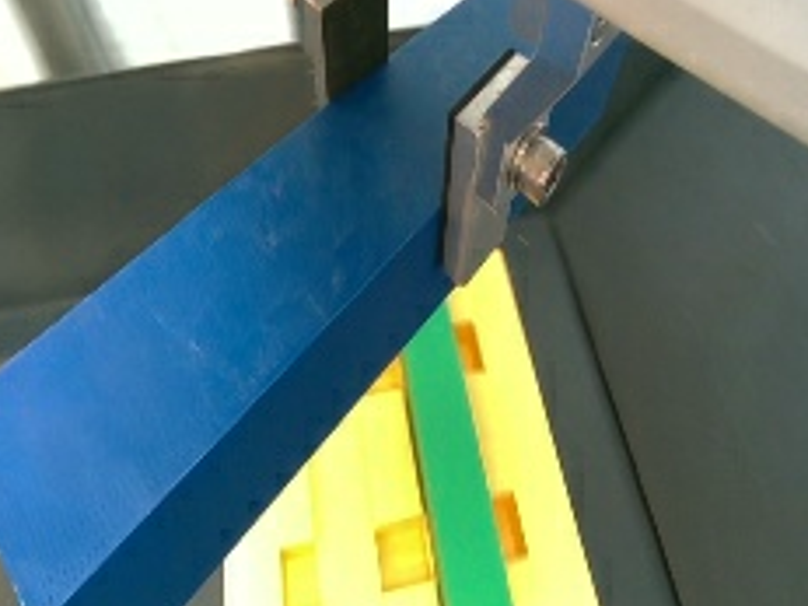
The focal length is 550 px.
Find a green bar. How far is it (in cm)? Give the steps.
Pixel: (473, 586)
Opposite edges: (421, 484), (483, 473)
Size in pixels = sqrt((483 - 421)^2 + (484 - 473)^2) = 63 px
Physical size ≈ 4.0 cm
Distance = focal length * physical size / size in pixels = 550 * 4.0 / 63 = 34.9 cm
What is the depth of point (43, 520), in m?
0.097
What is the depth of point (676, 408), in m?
0.405
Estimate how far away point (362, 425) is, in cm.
38.8
